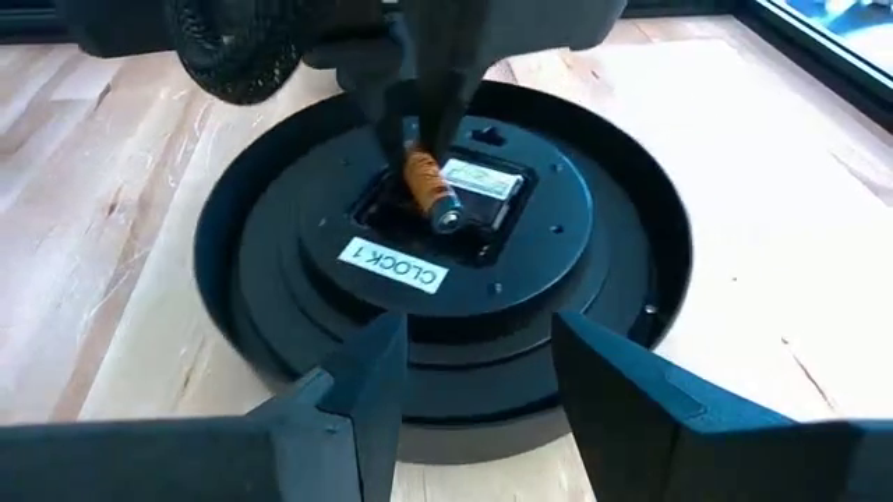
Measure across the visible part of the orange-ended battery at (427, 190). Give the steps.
Physical size ≈ 1.4 cm
Endpoints: (414, 200), (445, 180)
Size in pixels = √((445 − 414)² + (200 − 180)²) = 37 px
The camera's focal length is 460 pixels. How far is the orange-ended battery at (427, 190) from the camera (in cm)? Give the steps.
Depth = focal length × physical size ÷ size in pixels = 460 × 1.4 ÷ 37 = 17.4 cm
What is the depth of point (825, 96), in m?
0.33
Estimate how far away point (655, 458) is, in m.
0.06
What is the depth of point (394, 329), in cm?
9.2
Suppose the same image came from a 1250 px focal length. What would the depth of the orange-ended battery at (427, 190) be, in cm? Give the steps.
Depth = focal length × physical size ÷ size in pixels = 1250 × 1.4 ÷ 37 = 47.3 cm
